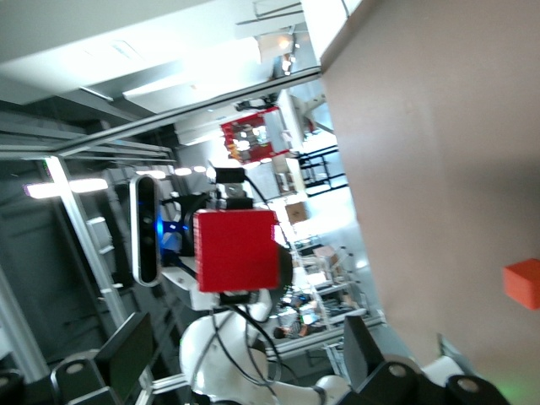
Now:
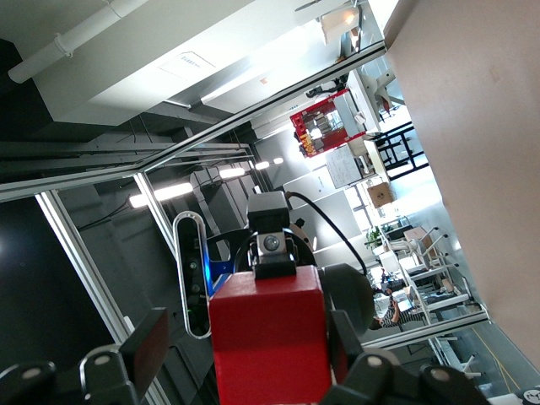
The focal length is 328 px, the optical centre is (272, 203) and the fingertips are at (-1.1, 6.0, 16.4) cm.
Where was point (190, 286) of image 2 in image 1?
[143, 238]
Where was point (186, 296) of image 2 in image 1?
[140, 247]
